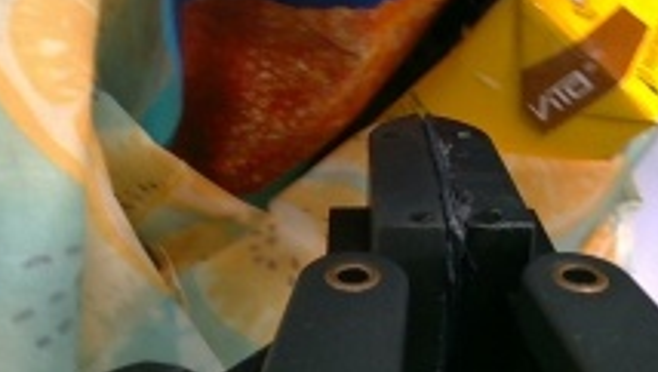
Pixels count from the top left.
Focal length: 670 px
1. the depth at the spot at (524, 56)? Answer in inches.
Approximately 5.3 inches
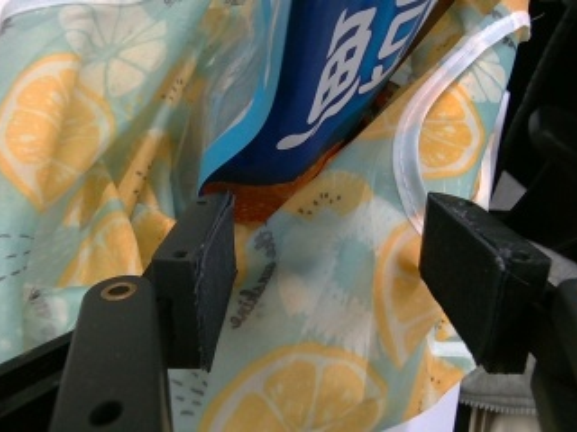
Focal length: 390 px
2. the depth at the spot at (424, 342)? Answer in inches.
Approximately 4.5 inches
